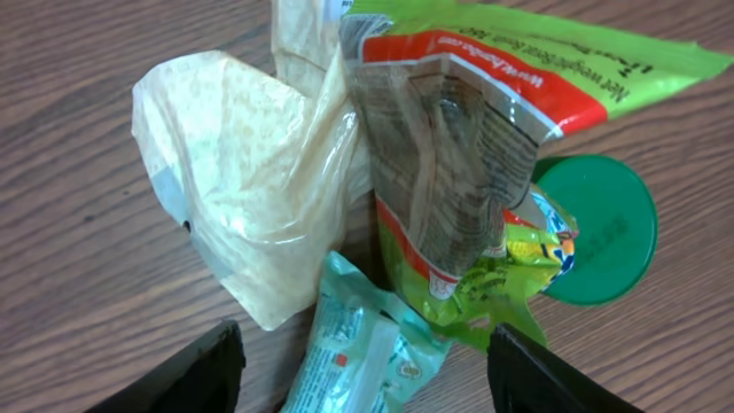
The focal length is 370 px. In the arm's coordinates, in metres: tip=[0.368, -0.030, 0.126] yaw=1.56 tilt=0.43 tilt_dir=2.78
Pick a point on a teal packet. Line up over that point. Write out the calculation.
Teal packet: pixel (352, 330)
Spot straight below the gripper: (338, 277)
Error right in the picture ≈ 0.005 m
Error up in the picture ≈ -0.022 m
Picture right, in the arm's axes = (cos(yaw), sin(yaw)) = (cos(1.56), sin(1.56)) = (0.011, 1.000)
Picture up, in the arm's axes = (-sin(yaw), cos(yaw)) = (-1.000, 0.011)
Move = error right × picture right + error up × picture up = 0.005 × (0.011, 1.000) + (-0.022) × (-1.000, 0.011) = (0.022, 0.005) m
Goal = tip + move = (0.368, -0.030) + (0.022, 0.005) = (0.390, -0.025) m
Length of the move = √(0.022² + 0.005²) = 0.023 m
Lined up before the move (within 0.02 m)? 0.023 ≥ 0.02, so no
